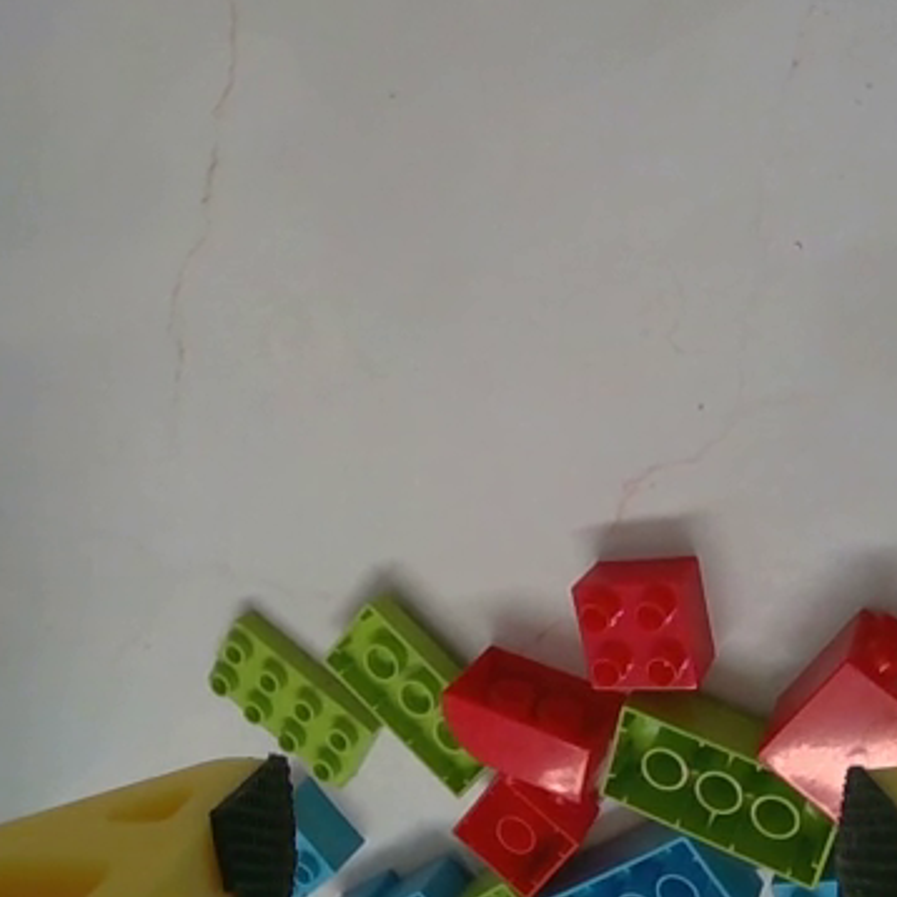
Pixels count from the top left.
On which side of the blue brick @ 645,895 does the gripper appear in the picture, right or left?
left

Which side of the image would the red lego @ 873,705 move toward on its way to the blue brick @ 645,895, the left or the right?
left

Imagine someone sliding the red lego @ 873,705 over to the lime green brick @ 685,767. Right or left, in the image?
left

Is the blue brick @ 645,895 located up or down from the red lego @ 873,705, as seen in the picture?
down

